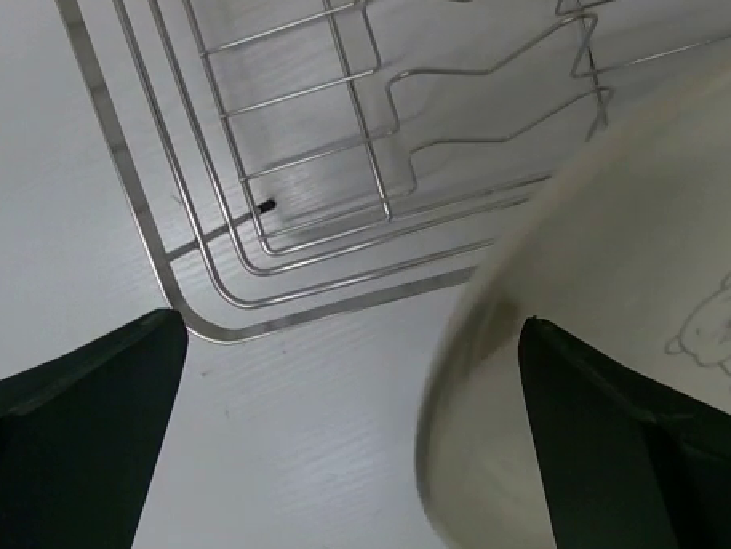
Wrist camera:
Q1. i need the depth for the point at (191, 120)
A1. ~32.1 centimeters

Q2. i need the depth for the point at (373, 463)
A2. ~36.2 centimeters

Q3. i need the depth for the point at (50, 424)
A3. ~9.3 centimeters

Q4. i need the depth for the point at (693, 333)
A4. ~17.1 centimeters

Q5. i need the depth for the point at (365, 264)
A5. ~33.5 centimeters

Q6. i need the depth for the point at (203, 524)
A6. ~37.7 centimeters

